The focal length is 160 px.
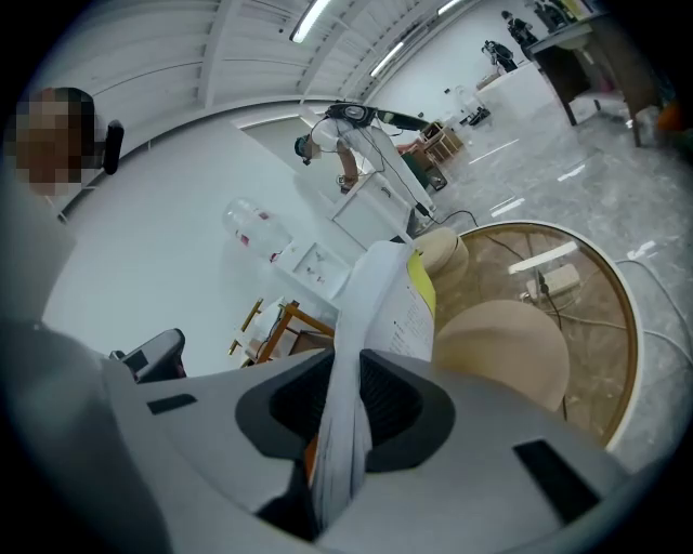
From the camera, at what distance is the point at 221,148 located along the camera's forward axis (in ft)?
3.885

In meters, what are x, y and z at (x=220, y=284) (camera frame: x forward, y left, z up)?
(0.939, 0.871, -0.095)

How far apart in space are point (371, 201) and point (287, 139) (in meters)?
1.847

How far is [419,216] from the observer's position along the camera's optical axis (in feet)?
4.864

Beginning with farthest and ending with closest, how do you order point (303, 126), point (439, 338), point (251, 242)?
point (303, 126) > point (251, 242) > point (439, 338)

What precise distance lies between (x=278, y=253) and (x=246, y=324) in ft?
1.583

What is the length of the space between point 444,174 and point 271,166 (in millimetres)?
2336

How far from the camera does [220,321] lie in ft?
2.857

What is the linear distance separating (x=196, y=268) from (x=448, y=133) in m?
3.999

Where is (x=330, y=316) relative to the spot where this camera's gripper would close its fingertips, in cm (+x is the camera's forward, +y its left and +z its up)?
(119.0, 13.8, -32.7)

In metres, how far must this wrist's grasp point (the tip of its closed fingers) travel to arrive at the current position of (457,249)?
0.303

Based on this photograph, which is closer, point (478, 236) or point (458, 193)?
point (478, 236)

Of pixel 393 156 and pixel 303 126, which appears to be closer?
pixel 393 156

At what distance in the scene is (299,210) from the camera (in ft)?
4.850

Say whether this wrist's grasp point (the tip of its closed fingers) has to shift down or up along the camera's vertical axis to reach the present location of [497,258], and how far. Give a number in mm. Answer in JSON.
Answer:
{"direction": "up", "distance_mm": 85}

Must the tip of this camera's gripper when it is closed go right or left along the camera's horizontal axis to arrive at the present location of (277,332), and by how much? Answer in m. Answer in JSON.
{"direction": "left", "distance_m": 0.190}

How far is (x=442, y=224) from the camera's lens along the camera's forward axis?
1.336 meters

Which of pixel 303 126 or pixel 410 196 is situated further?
pixel 303 126

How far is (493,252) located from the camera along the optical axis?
344mm

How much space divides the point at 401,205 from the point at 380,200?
14.47 inches

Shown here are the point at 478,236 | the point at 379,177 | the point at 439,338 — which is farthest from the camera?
the point at 379,177

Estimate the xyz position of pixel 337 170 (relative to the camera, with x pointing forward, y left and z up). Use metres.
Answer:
(2.246, 0.170, 1.513)

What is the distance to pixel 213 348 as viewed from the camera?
2.605 feet

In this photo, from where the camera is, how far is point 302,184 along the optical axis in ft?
5.263

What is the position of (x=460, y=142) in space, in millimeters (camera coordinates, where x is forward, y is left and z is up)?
(2200, -2085, 2380)

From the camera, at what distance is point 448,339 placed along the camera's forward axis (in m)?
0.459

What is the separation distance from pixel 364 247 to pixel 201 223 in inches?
59.15
